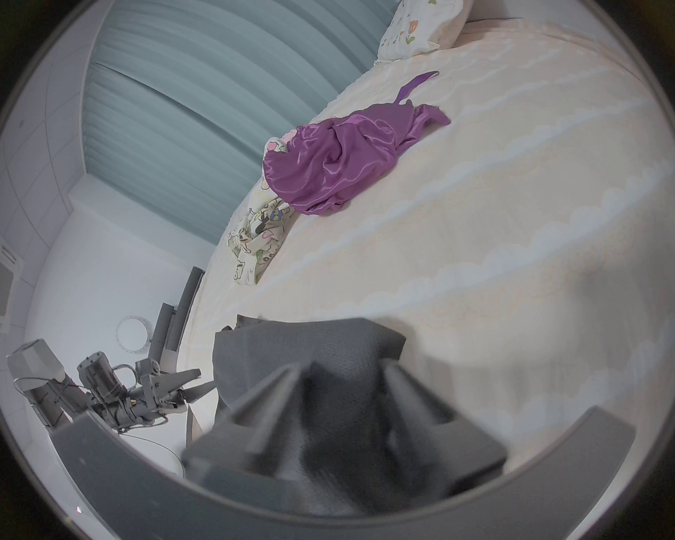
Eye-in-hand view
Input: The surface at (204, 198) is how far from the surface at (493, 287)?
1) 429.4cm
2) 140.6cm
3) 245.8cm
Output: 3) 245.8cm
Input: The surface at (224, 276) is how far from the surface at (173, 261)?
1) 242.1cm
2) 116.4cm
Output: 1) 242.1cm
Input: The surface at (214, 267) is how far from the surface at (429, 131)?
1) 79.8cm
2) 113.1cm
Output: 2) 113.1cm
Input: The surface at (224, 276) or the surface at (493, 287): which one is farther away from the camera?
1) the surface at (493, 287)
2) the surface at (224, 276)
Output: 2) the surface at (224, 276)
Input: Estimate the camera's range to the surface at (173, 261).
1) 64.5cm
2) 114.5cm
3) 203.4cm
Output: 3) 203.4cm
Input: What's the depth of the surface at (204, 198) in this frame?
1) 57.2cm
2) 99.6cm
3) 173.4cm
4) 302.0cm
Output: 3) 173.4cm
